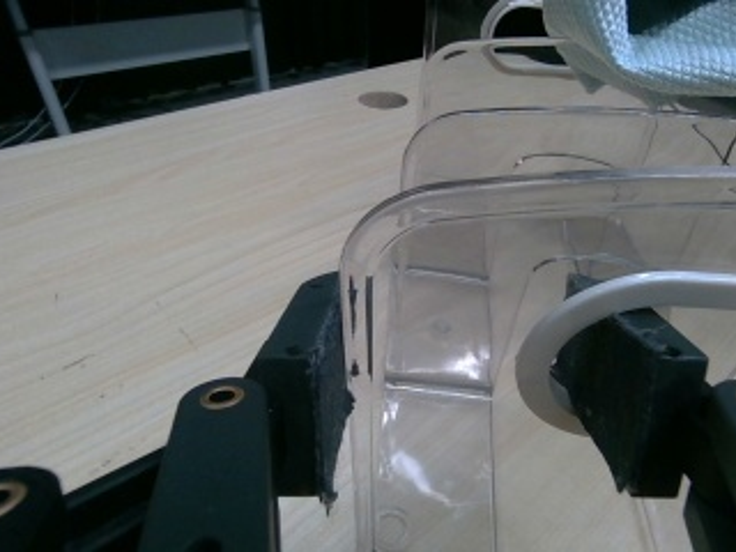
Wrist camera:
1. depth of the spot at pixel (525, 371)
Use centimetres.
9.2 cm
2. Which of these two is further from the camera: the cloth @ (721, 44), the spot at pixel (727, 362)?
The spot at pixel (727, 362)
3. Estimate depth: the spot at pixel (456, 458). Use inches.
7.6 in
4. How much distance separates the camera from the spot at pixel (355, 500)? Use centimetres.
18.3 cm
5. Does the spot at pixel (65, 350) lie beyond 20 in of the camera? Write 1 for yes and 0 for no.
0
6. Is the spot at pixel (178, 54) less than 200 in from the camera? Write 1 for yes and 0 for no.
1
